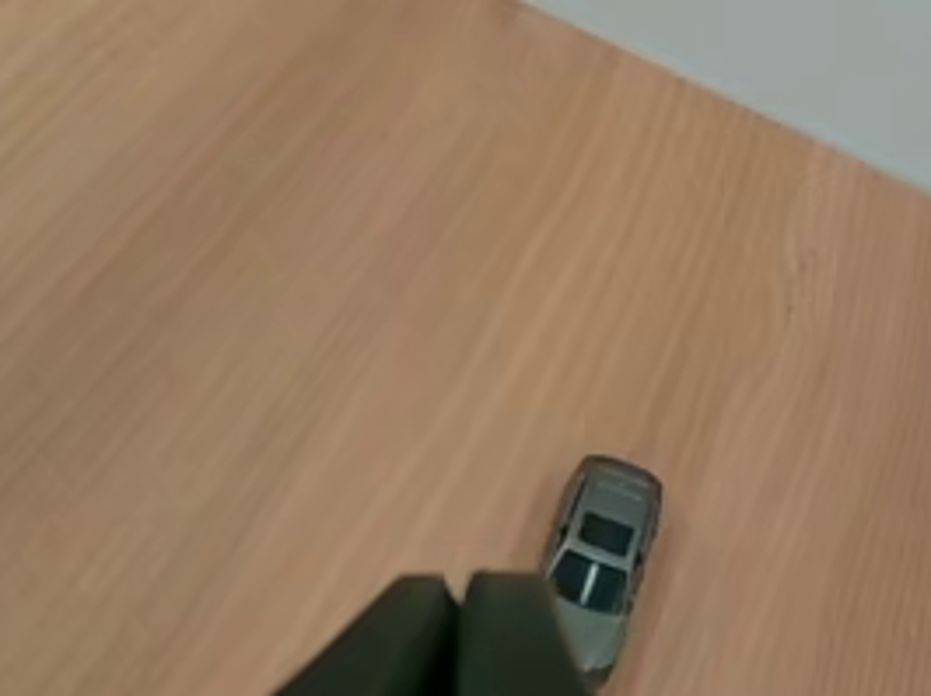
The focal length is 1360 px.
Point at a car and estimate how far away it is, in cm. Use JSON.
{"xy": [607, 508], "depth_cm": 35.7}
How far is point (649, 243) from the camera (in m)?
0.464
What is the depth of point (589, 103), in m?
0.506
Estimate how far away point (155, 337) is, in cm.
37.4
